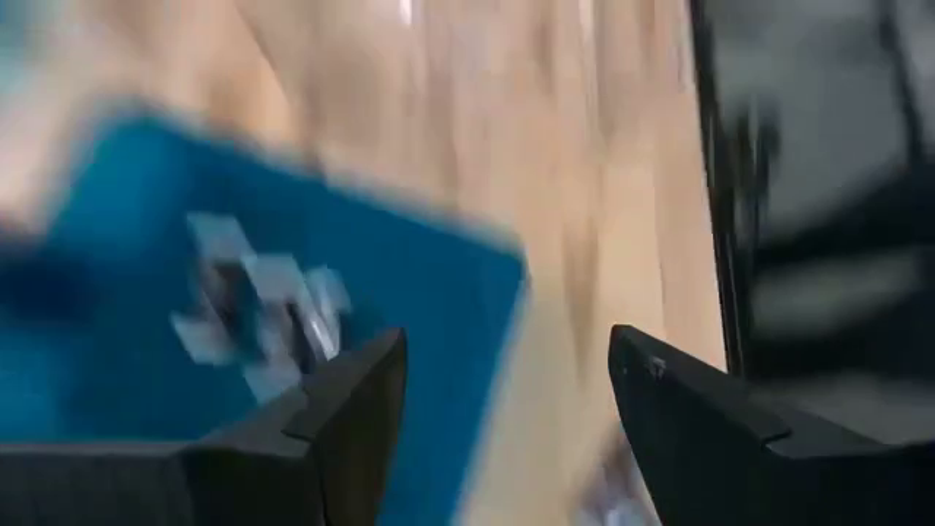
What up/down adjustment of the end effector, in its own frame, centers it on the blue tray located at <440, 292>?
Shift 7.6 centimeters down.
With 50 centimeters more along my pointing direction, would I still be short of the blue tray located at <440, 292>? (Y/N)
N
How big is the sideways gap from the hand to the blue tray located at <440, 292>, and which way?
3.2 centimeters to the left, more or less.
